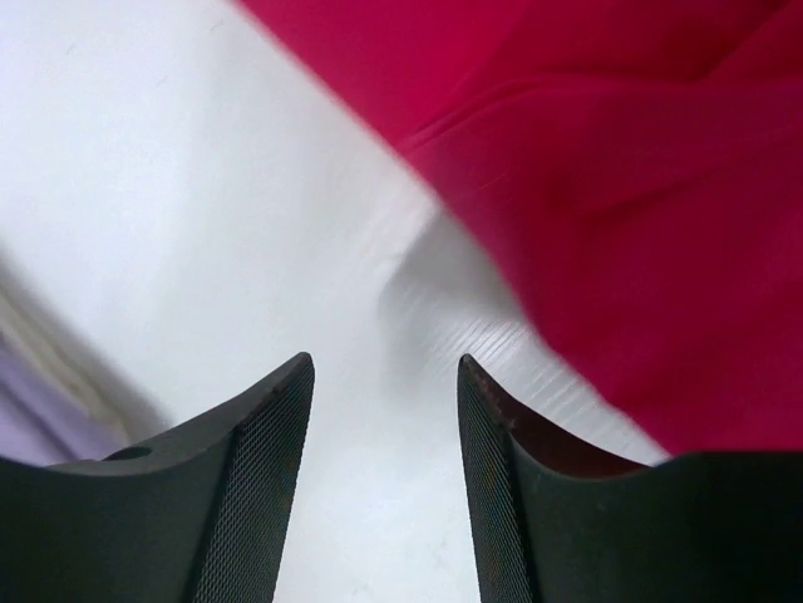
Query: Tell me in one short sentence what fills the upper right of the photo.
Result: It is a piece of crimson fabric with some soft folds.
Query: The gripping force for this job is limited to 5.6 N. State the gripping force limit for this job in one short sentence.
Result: The gripping force limit is 5.6 N.
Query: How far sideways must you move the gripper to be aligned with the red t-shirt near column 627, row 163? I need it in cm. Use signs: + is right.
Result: 6.8
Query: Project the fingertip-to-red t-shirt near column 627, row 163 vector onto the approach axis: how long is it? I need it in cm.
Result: 3.4
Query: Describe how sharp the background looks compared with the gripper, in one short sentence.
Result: The background is soft and blurry, while the gripper looks sharper.
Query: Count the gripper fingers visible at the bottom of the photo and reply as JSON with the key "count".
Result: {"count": 2}
